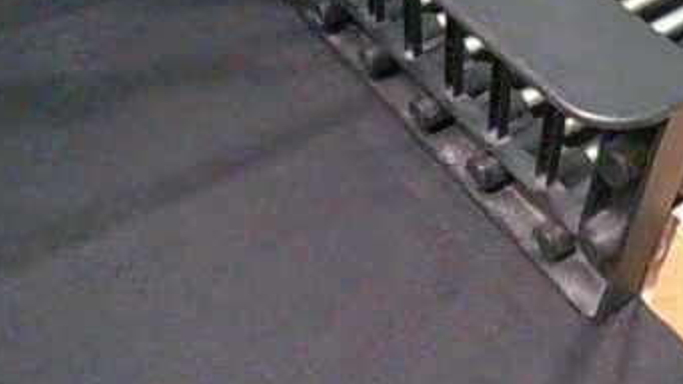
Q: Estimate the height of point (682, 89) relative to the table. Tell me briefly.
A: Relative to the table, the height of point (682, 89) is 8.7 cm.
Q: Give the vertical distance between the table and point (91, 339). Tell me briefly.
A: Point (91, 339) is 0.0 cm above the table.
